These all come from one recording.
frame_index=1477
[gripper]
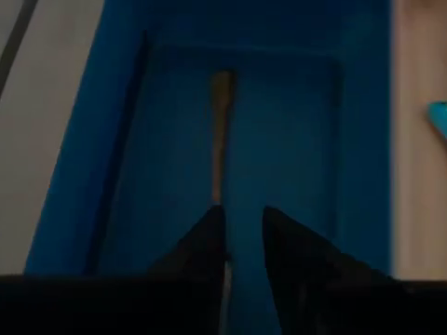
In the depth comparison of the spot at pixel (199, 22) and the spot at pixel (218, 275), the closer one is the spot at pixel (218, 275).
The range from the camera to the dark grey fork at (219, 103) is 0.237 m.
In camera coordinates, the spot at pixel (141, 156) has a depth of 0.230 m.
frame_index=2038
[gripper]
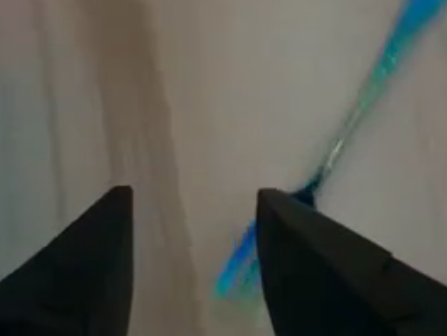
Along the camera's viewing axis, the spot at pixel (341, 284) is 0.075 m out.
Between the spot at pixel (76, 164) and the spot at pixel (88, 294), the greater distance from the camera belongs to the spot at pixel (76, 164).
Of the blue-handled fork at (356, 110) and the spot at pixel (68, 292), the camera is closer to the spot at pixel (68, 292).
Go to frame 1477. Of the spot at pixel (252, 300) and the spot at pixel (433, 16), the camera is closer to the spot at pixel (252, 300).
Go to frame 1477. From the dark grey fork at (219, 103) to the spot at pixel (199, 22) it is 0.068 m.
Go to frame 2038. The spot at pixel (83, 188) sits 0.223 m from the camera.
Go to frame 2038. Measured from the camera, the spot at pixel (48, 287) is 0.064 m away.
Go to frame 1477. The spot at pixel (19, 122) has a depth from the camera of 0.248 m.
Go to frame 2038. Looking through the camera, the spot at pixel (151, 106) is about 0.226 m away.
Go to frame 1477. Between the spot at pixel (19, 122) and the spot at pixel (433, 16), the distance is 0.353 m.
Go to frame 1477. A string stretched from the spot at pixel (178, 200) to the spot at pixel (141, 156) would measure 0.045 m.
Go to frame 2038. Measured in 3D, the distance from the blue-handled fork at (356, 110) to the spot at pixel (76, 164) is 0.115 m.
